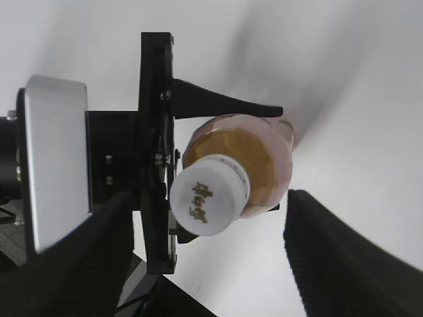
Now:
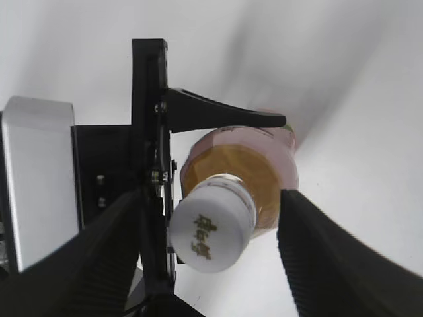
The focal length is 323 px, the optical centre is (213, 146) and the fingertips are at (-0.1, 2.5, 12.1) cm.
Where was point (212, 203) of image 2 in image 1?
[209, 172]
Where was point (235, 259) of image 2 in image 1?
[228, 223]
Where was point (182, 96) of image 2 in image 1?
[186, 85]
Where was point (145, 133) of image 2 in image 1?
[151, 119]
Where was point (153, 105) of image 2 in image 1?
[159, 94]
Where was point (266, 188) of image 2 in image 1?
[261, 168]
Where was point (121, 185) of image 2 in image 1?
[128, 165]
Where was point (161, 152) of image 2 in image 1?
[165, 137]
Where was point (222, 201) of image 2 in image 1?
[218, 171]
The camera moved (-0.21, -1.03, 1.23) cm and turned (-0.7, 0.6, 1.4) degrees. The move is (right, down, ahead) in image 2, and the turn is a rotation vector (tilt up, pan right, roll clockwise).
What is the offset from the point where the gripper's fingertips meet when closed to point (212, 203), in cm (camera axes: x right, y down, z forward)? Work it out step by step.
Same point in image 1: (209, 172)
Lens distortion: small
With the camera's turn undone = (209, 172) rotated by (0.7, -0.6, -1.4) degrees = (206, 168)
Parallax in y = 168 - 203 = -35 px
Pixels from centre = 168 - 146 = 22 px
Depth = (focal length * move down - pixels from centre * move ahead) / parallax = (323 * (-1.03) - 22 * 1.23) / (-35) = (-332.69 - 27.06) / (-35) = -359.75 / (-35) = 10.3 cm
Right of the camera = (x - centre x) * depth / focal length = (212 - 213) * 10.3 / 323 = 0.0 cm
Down from the camera = (y - centre y) * depth / focal length = (203 - 146) * 10.3 / 323 = 1.8 cm
From the fingertips = (right, down, depth) - fingertips = (0.0, 1.8, 10.3) - (-0.1, 2.5, 12.1) = (0.1, -0.7, -1.8) cm
If I closed now, would that point be between the fingertips? maybe
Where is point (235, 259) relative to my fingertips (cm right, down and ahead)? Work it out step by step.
Same point in image 1: (228, 223)
Lens distortion: small
With the camera's turn undone = (228, 223) rotated by (0.7, -0.6, -1.4) degrees = (226, 218)
Parallax in y = 218 - 259 = -41 px
Pixels from centre = 218 - 146 = 72 px
Depth = (focal length * move down - pixels from centre * move ahead) / parallax = (323 * (-1.03) - 72 * 1.23) / (-41) = (-332.69 - 88.56) / (-41) = -421.25 / (-41) = 10.3 cm
Right of the camera = (x - centre x) * depth / focal length = (235 - 213) * 10.3 / 323 = 0.7 cm
Down from the camera = (y - centre y) * depth / focal length = (259 - 146) * 10.3 / 323 = 3.6 cm
From the fingertips = (right, down, depth) - fingertips = (0.7, 3.6, 10.3) - (-0.1, 2.5, 12.1) = (0.8, 1.1, -1.8) cm
If I closed now, would that point be between the fingertips? yes
